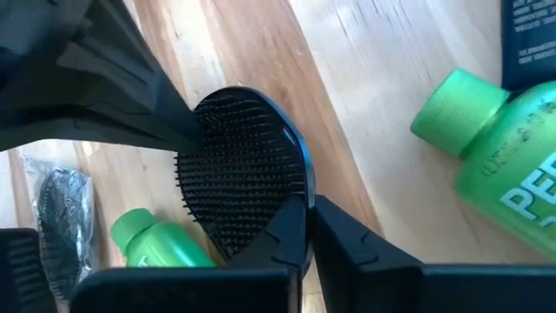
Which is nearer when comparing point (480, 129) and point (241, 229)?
point (480, 129)

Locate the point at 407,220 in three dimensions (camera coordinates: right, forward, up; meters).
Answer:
(0.043, 0.098, -0.023)

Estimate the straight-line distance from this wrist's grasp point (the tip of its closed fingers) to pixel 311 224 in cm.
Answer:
1.6

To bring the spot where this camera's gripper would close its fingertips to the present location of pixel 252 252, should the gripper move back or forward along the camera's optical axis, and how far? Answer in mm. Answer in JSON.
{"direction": "back", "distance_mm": 46}

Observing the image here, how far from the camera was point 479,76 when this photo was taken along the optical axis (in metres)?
0.088

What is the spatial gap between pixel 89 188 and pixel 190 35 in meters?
0.119

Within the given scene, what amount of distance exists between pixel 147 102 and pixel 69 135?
0.117ft

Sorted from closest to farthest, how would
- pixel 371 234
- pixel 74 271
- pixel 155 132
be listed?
pixel 371 234 → pixel 155 132 → pixel 74 271

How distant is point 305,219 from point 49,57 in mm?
86

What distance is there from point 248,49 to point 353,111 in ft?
0.190

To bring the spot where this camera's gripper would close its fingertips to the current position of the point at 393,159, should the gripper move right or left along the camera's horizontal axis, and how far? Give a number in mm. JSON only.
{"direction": "right", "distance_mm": 29}

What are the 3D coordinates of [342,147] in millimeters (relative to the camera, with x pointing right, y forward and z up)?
(23, 109, 3)

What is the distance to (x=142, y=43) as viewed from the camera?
0.386 ft

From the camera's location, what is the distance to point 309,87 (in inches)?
4.56

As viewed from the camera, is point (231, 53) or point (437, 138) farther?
point (231, 53)

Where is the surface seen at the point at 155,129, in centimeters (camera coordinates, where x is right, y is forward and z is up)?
(-5.5, 12.1, 1.2)

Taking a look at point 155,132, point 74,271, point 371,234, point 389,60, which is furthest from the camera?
point 74,271

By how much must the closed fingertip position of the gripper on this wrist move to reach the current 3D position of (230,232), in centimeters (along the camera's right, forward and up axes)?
(-3.5, 2.1, -1.7)

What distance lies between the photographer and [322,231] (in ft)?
0.270

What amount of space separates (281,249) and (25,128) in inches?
3.88

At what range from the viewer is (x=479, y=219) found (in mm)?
88

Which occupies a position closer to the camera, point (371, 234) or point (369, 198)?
point (371, 234)

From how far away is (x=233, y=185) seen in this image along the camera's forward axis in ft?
0.423

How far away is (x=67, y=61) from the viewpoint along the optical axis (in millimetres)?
80

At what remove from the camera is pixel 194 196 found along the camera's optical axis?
0.143m

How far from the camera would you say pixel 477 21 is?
0.290ft

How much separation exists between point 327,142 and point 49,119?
10.2 cm
